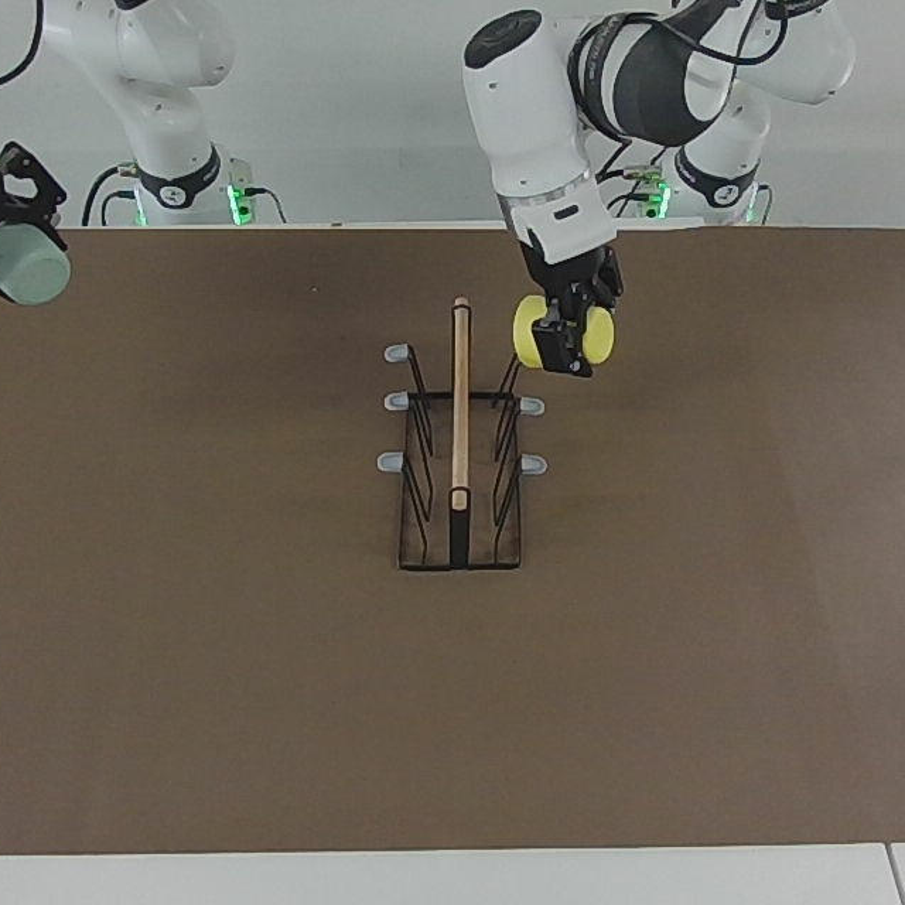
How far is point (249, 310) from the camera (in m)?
1.151
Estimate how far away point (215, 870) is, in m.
0.772
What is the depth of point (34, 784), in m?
0.809
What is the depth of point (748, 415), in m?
1.067
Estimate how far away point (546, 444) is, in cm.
104.0
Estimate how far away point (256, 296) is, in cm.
116.8
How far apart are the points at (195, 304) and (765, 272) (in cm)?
77.9
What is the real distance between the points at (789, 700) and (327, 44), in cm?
140.8
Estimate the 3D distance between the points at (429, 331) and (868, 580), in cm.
59.2
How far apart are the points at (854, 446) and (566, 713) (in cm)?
48.4
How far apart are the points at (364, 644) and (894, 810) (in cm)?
52.6
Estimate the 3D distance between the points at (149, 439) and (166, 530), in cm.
12.6
